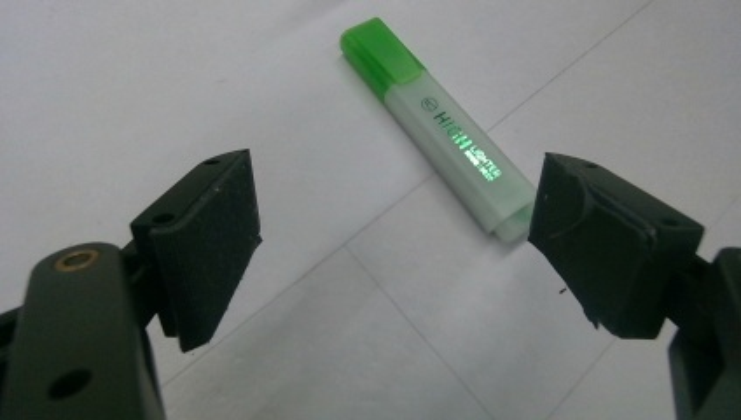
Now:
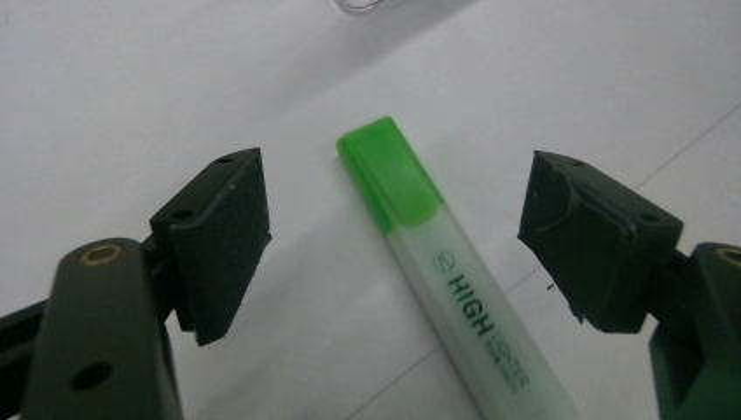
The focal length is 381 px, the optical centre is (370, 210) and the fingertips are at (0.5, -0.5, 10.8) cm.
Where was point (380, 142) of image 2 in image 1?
[373, 32]
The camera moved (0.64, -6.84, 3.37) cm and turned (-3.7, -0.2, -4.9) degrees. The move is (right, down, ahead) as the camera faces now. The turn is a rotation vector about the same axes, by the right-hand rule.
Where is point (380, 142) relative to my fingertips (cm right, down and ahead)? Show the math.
Same point in image 1: (373, 32)
Lens distortion: small
Without the rotation = (373, 32) rotated by (3.7, 0.2, 4.9) degrees = (391, 2)
Shift in y = 2 - 142 = -140 px
Pixels from centre = 2 - 210 = -208 px
Depth = (focal length * move down - pixels from centre * move ahead) / shift = (381 * (-6.84) - (-208) * 3.37) / (-140) = (-2606.04 - (-700.96)) / (-140) = -1905.08 / (-140) = 13.6 cm
Right of the camera = (x - centre x) * depth / focal length = (380 - 370) * 13.6 / 381 = 0.4 cm
Down from the camera = (y - centre y) * depth / focal length = (142 - 210) * 13.6 / 381 = -2.4 cm
From the fingertips = (right, down, depth) - fingertips = (0.4, -2.4, 13.6) - (0.5, -0.5, 10.8) = (-0.1, -1.9, 2.8) cm
Between the fingers? no
